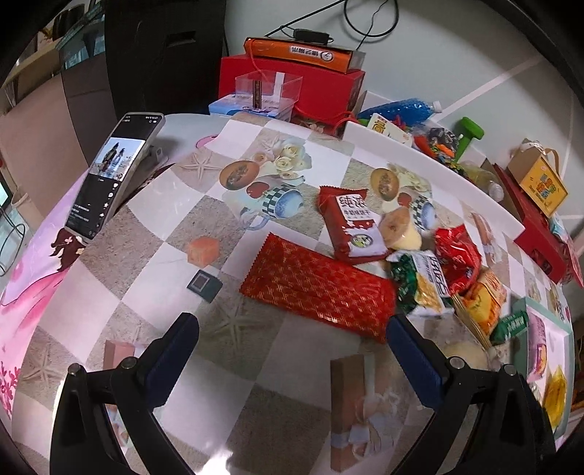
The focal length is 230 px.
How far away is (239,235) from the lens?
0.195m

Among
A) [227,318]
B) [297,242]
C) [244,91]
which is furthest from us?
[244,91]

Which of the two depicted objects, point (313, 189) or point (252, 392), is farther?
point (313, 189)

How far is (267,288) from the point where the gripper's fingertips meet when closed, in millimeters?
38

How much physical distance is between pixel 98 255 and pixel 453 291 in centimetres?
31.4

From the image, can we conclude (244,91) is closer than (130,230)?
No

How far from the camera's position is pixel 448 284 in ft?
0.575

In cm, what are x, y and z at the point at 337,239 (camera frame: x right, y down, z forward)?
(4.0, -1.0, 19.0)

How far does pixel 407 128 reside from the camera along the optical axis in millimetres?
424

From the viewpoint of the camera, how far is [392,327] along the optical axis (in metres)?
0.099

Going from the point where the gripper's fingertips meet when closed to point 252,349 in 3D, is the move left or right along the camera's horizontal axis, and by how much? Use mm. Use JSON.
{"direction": "left", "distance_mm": 27}

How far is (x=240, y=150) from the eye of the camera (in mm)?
257

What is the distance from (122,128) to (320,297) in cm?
29.2

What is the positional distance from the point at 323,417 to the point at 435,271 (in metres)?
0.153

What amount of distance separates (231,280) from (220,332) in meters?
0.042

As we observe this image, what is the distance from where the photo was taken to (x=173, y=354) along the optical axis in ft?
0.249

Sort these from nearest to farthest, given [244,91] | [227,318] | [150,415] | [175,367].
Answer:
1. [150,415]
2. [175,367]
3. [227,318]
4. [244,91]

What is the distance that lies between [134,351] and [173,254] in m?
0.088

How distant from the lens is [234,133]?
0.266m

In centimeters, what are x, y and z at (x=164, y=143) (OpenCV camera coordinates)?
(-18.4, -15.6, 26.1)

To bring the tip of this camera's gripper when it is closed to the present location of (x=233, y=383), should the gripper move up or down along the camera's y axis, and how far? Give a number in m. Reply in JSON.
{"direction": "down", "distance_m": 0.054}

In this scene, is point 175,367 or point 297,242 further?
point 297,242

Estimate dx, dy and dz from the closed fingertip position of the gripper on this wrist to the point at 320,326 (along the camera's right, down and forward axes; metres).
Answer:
(0.022, 0.021, 0.030)

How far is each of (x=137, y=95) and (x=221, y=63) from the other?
0.703ft

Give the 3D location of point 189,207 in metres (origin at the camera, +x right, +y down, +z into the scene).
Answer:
(-0.099, -0.043, 0.202)

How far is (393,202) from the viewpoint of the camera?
0.242 m

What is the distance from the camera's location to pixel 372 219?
197mm
